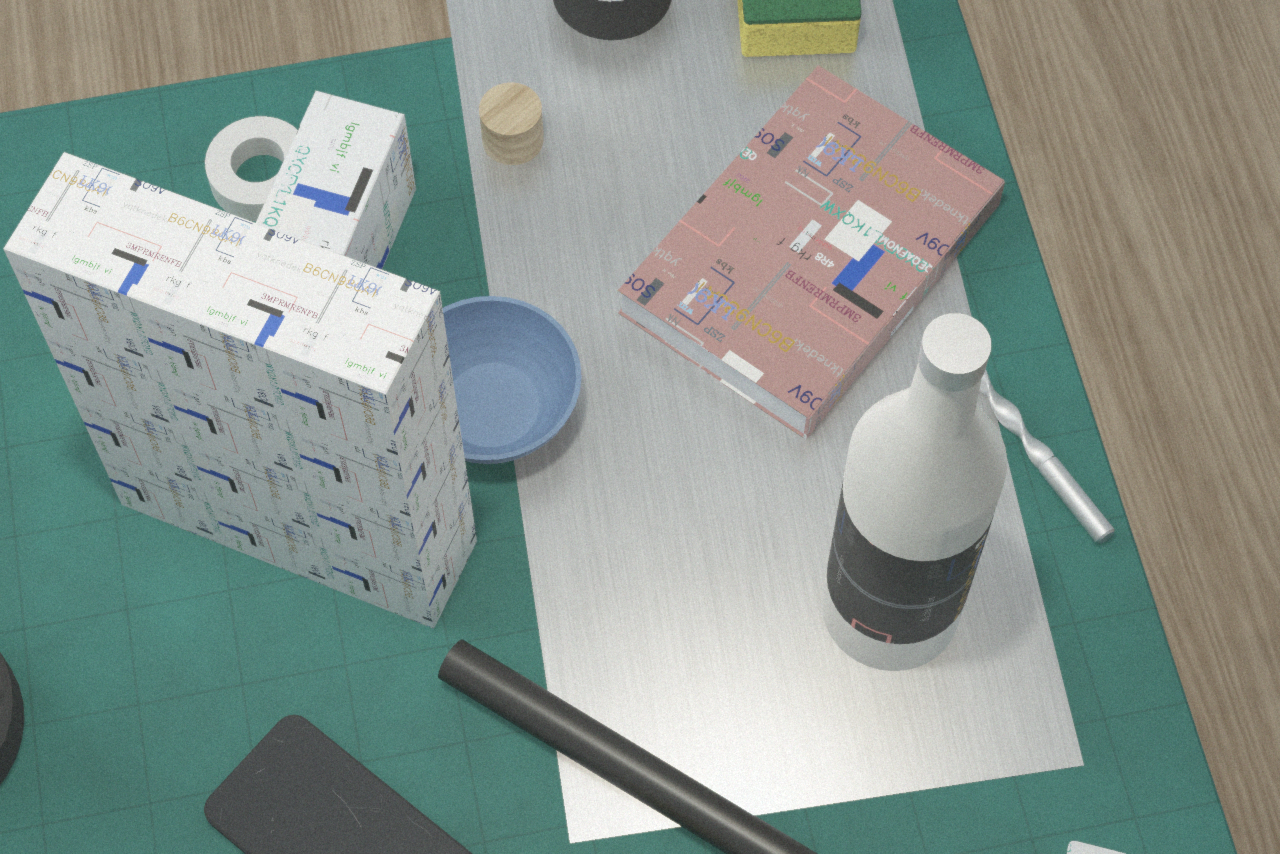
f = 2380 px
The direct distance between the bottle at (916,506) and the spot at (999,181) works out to 0.35 m.
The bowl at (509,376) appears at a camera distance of 1.36 m.
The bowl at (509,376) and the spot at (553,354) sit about 0.03 m from each other.
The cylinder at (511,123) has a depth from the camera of 1.41 m.
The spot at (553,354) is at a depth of 1.35 m.
